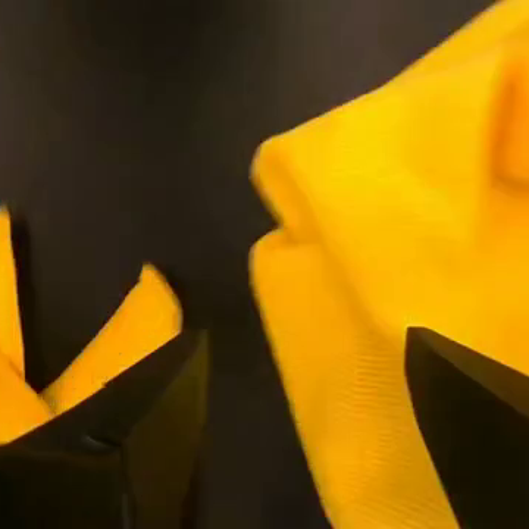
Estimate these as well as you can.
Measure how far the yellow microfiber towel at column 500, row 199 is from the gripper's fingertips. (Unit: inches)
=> 2.8
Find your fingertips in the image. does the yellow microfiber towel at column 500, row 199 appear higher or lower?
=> higher
